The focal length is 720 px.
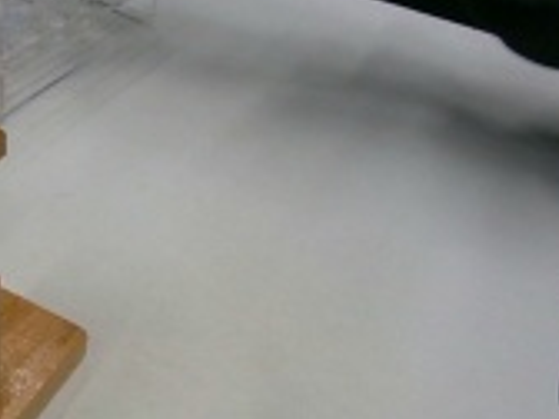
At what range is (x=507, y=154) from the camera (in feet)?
1.412

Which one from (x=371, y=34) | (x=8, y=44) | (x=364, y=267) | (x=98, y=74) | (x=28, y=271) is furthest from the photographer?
(x=371, y=34)

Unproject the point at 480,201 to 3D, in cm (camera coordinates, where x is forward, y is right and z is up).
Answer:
(38.8, 9.8, 0.4)

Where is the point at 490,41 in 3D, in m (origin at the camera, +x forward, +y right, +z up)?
(0.544, 0.143, 0.116)

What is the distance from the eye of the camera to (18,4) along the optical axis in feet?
1.050

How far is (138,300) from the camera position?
0.922 ft

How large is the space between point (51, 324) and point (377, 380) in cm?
12.3

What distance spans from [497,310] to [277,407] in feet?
0.383

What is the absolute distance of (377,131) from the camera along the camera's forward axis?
421mm

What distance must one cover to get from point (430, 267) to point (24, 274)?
0.178 metres

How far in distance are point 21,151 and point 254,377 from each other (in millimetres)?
162

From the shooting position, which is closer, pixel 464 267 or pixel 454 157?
pixel 464 267

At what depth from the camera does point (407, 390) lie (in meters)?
0.279

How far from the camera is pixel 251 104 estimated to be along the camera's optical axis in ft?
1.359

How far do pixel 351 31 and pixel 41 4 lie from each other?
240 mm

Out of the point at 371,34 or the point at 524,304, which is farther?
the point at 371,34

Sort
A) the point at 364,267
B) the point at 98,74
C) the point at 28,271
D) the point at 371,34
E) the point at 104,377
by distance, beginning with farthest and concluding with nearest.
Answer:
the point at 371,34 > the point at 98,74 > the point at 364,267 > the point at 28,271 > the point at 104,377

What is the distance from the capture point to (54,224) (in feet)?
0.993

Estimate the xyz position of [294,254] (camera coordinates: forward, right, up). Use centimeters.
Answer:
(32.4, 0.5, -2.0)

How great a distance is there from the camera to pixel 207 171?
35.8 cm

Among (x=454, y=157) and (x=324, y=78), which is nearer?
(x=454, y=157)

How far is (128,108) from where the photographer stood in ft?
1.264

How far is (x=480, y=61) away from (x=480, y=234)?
19.2cm
